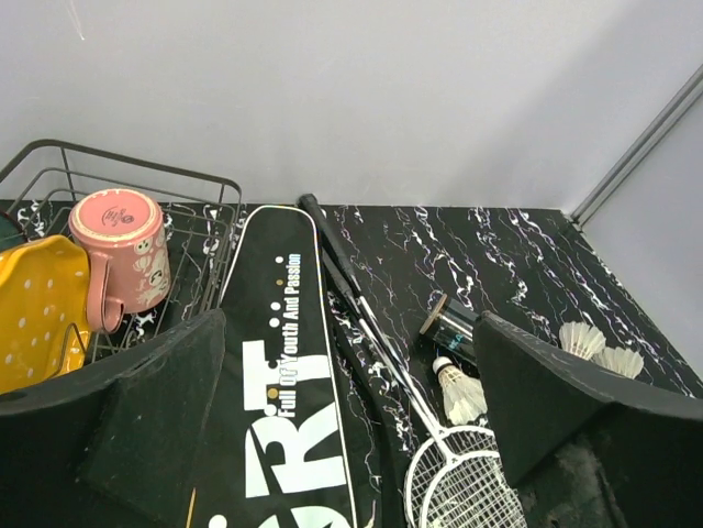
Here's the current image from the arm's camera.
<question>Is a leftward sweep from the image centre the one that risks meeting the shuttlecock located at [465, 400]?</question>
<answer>no</answer>
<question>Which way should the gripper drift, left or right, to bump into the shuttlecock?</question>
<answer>right</answer>
